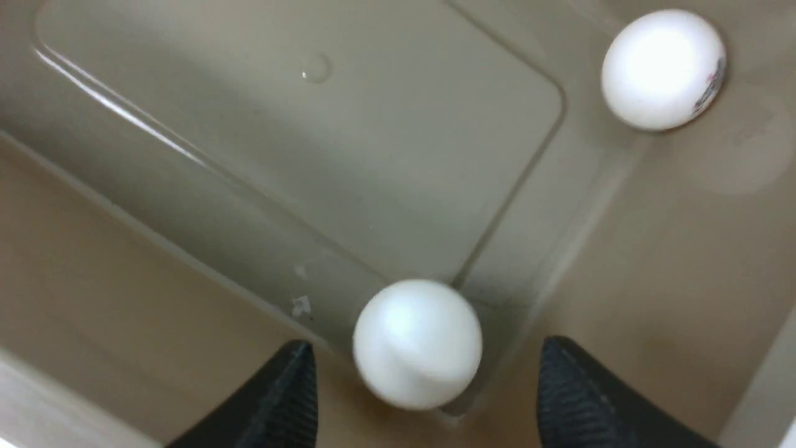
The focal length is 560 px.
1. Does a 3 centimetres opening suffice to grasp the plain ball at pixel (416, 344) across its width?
No
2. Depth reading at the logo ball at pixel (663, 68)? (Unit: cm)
18.4 centimetres
